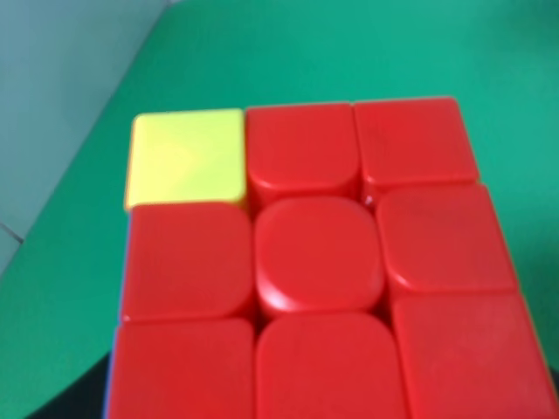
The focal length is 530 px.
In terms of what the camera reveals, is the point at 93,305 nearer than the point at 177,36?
Yes

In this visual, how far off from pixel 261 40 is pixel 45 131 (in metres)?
0.258

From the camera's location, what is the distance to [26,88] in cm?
54.1

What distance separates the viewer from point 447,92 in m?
0.489

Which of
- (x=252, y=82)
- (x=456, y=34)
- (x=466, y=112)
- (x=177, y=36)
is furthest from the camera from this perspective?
(x=177, y=36)

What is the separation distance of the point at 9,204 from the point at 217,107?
0.231m

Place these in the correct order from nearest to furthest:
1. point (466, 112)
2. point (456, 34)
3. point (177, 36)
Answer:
point (466, 112)
point (456, 34)
point (177, 36)

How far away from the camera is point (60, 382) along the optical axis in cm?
43.4

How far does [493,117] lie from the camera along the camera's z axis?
17.95 inches

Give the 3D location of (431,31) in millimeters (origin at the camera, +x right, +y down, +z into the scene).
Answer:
(150, -184, 543)

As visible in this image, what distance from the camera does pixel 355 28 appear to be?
0.581 metres

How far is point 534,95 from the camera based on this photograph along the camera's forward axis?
17.95 inches

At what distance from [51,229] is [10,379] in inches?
6.05

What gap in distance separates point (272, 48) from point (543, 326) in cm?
41.0

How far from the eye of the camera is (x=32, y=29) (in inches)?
21.34

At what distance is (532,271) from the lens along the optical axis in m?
0.370

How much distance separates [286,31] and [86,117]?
0.817 feet

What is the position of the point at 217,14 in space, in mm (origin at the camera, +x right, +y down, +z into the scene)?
(-85, -253, 679)

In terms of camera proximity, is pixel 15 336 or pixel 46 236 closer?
pixel 15 336

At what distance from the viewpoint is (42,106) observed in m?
0.558

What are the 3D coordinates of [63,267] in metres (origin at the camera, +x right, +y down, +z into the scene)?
(-0.209, 0.052, 0.507)

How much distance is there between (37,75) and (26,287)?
0.217 meters

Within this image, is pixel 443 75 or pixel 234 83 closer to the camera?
pixel 443 75
